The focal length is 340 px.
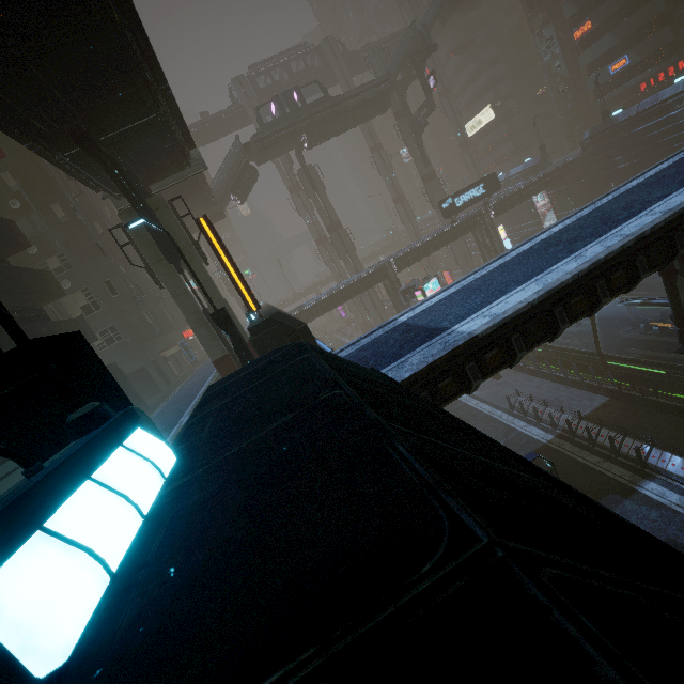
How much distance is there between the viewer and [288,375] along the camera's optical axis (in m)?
2.54

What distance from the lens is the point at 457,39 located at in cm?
6025

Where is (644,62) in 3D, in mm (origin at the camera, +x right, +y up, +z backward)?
(34385, 31717, -38812)

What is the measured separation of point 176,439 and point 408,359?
18.4ft

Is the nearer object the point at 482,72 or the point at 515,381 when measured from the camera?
the point at 515,381

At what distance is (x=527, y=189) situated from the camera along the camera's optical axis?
41.4 meters

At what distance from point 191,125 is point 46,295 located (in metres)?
46.2

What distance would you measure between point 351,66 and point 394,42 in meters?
8.58

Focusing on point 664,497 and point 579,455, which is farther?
point 579,455

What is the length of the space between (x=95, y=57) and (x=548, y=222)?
5434 centimetres

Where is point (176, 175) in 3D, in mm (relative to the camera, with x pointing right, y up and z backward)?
(-9460, 9521, -19594)

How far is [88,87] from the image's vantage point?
36.1ft

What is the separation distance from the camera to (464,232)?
40.2 meters

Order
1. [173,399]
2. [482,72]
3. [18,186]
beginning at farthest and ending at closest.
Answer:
[482,72], [18,186], [173,399]

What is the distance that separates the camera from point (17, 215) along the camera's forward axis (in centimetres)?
2375

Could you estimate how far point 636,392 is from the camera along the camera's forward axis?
19062 mm

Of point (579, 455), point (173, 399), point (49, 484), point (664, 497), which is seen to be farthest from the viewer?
point (173, 399)

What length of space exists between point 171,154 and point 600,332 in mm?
26115

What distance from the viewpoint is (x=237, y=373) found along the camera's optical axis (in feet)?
12.5

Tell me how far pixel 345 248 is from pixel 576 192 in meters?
30.0

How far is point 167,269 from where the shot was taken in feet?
53.7

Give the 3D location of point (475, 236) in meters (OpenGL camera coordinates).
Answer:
(16.92, 13.39, -43.50)

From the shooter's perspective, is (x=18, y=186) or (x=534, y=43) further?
(x=534, y=43)
